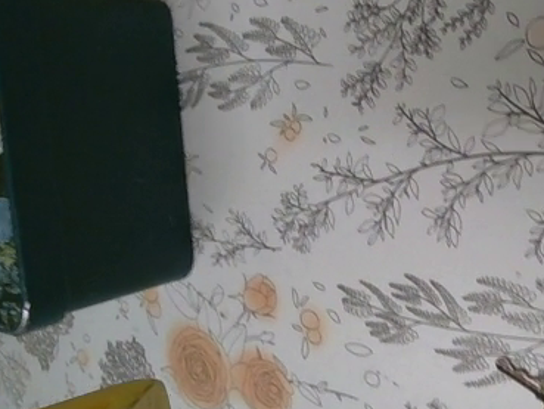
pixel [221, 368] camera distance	26.0 cm.
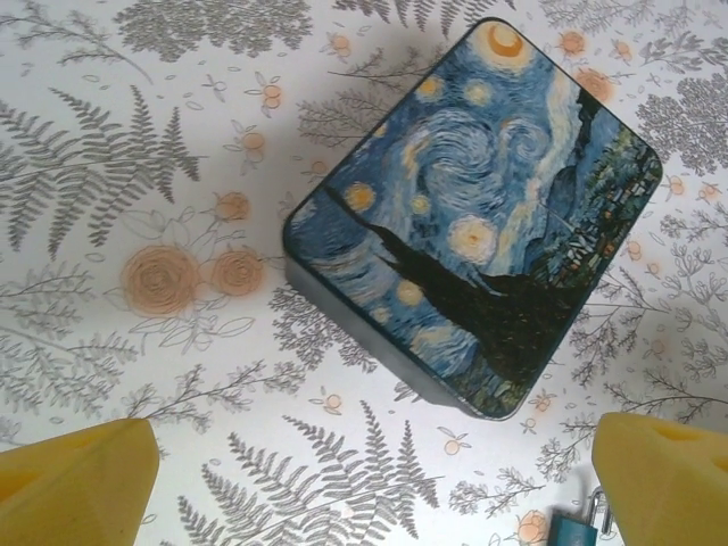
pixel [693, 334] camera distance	30.2 cm.
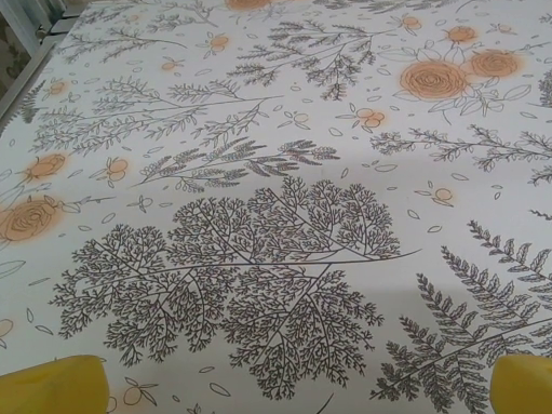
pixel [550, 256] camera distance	16.7 cm.
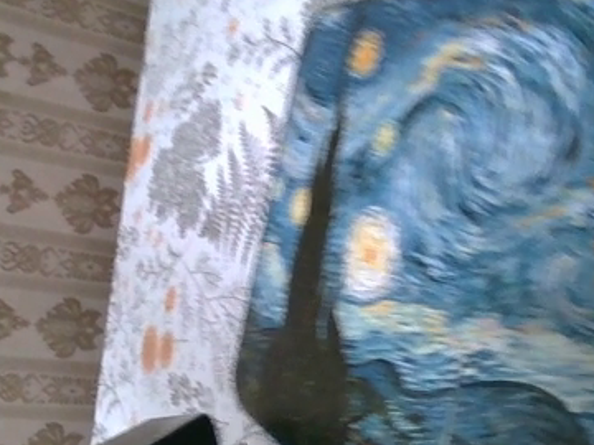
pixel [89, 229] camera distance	72.8 cm.
